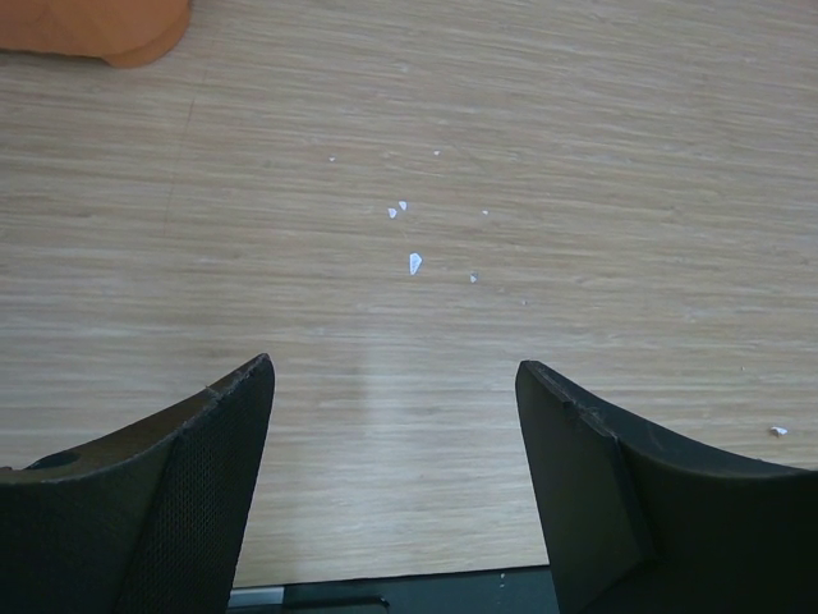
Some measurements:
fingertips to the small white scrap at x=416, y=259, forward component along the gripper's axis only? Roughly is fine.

188 mm

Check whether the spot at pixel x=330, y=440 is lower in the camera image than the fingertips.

Yes

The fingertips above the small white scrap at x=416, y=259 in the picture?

No

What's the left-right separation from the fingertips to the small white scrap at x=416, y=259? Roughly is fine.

Right: 9 mm

